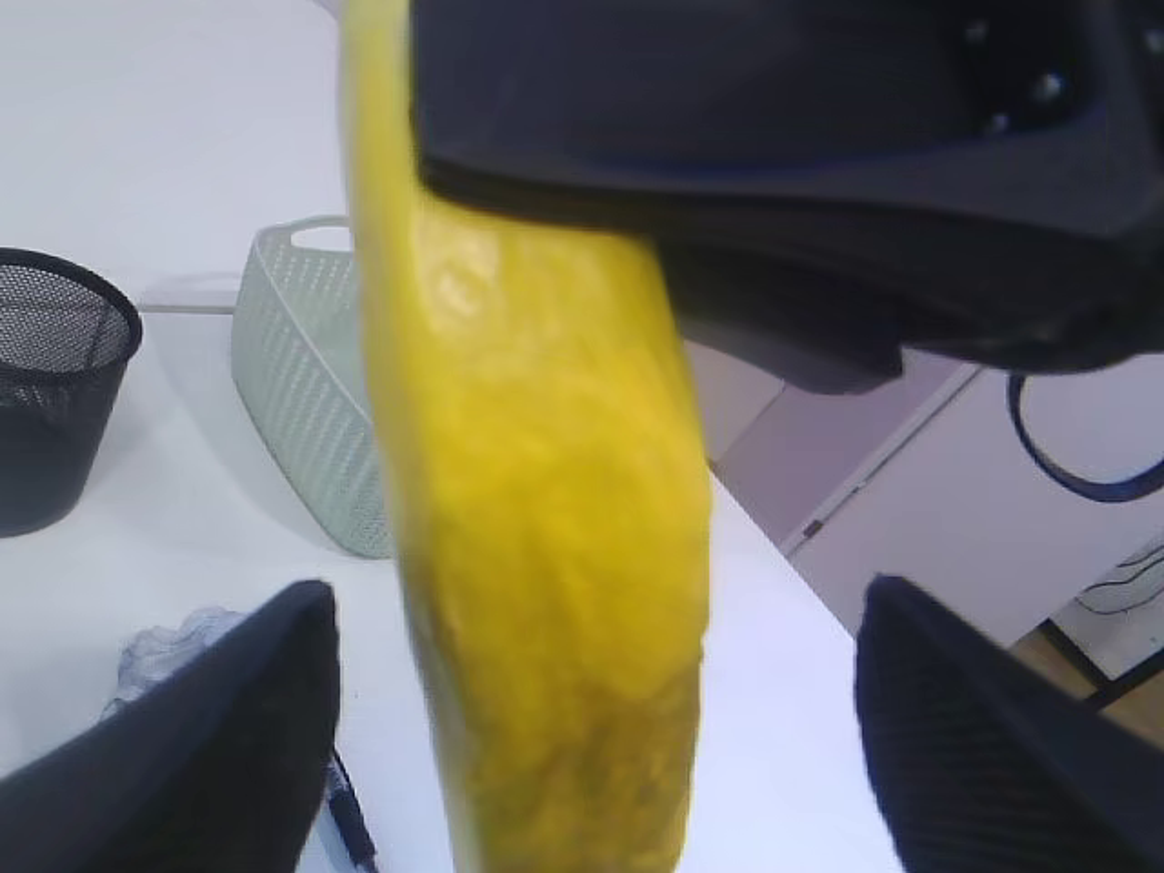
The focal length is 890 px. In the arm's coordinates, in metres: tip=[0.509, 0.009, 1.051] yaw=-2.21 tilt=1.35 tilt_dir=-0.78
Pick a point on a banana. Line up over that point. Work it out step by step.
Banana: at (548, 548)
Spot straight below the gripper: (599, 642)
Offset right in the image: about -0.021 m
Offset up in the image: about -0.015 m (as if seen from straight overhead; perspective puts the point's pixel above the landing spot)
Image right, in the arm's axes = (cos(yaw), sin(yaw)) = (cos(-2.21), sin(-2.21)) = (-0.597, -0.803)
Image up, in the arm's axes = (-sin(yaw), cos(yaw)) = (0.803, -0.597)
Move = offset right * image right + offset up * image up = -0.021 * (-0.597, -0.803) + (-0.015) * (0.803, -0.597) = (0.000, 0.026) m
Target = tip + move = (0.509, 0.009) + (0.000, 0.026) = (0.509, 0.035) m
Distance to move = sqrt(0.000^2 + 0.026^2) = 0.026 m
Already lined up (within 0.02 m)? 0.026 >= 0.02, so no
